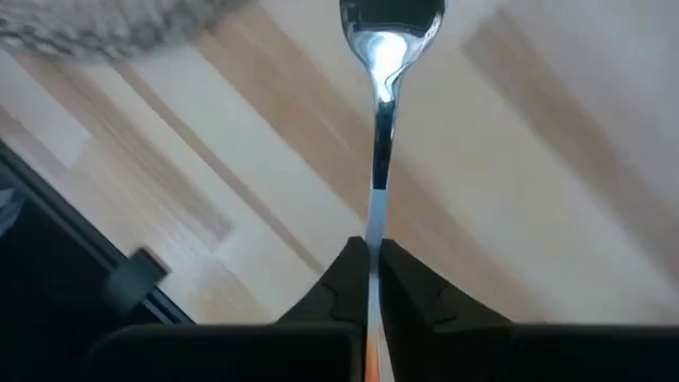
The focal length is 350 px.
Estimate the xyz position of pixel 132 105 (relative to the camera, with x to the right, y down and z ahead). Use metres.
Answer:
(-0.116, -0.048, 0.193)

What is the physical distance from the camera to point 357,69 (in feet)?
0.518

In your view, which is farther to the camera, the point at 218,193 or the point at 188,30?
the point at 218,193

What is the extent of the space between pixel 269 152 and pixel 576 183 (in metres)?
0.143

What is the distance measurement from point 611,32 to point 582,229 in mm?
81

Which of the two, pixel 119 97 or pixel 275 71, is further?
pixel 119 97

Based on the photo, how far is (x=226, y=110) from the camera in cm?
18.0

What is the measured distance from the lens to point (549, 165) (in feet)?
0.492

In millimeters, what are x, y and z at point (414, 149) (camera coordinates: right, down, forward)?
(35, -19, 162)

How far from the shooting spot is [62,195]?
22.7cm

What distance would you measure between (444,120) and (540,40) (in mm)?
47

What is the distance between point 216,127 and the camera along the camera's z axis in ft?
0.605

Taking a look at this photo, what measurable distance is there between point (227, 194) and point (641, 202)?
0.646ft

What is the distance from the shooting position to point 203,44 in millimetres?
170

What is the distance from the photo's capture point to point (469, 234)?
168mm

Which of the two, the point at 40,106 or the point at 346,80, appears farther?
the point at 40,106

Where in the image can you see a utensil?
[379, 159]

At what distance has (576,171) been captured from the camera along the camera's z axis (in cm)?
14.8
